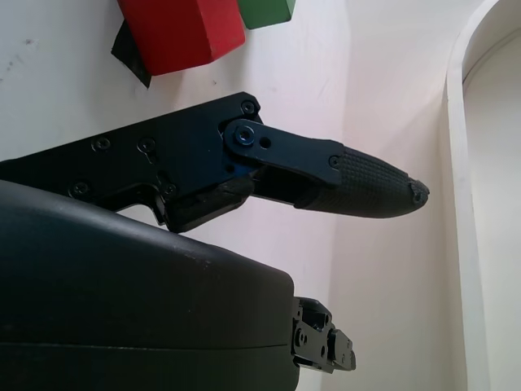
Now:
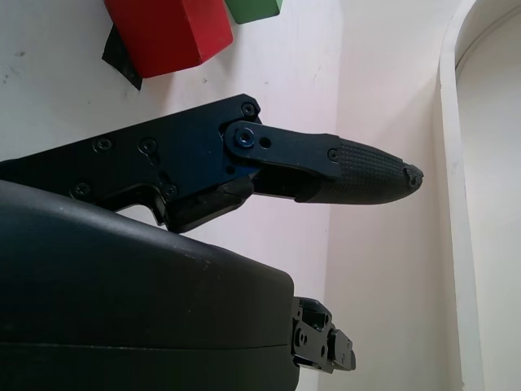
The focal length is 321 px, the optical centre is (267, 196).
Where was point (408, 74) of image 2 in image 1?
[415, 89]
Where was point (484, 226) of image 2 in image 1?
[491, 244]
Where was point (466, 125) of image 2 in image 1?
[473, 141]
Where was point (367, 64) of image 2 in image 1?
[374, 78]
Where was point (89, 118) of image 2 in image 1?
[95, 113]
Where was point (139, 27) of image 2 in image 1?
[151, 22]
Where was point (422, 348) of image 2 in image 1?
[427, 368]
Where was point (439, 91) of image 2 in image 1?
[446, 106]
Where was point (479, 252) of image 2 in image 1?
[486, 270]
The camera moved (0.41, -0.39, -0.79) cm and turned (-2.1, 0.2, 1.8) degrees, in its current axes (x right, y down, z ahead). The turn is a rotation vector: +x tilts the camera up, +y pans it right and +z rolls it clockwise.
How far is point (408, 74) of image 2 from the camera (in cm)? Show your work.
In image 1: (415, 89)
Lens distortion: small
With the camera's turn undone = (415, 89) rotated by (2.1, -0.2, -1.8) degrees = (412, 71)
Disparity in x = 412 - 408 = 4 px, too small to triangulate
Estimated depth ≈ 69.4 cm
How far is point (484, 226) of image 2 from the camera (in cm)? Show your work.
In image 1: (491, 244)
Lens distortion: small
With the camera's turn undone = (491, 244) rotated by (2.1, -0.2, -1.8) degrees = (490, 225)
Disparity in x = 490 - 484 = 6 px, too small to triangulate
Estimated depth ≈ 59.2 cm
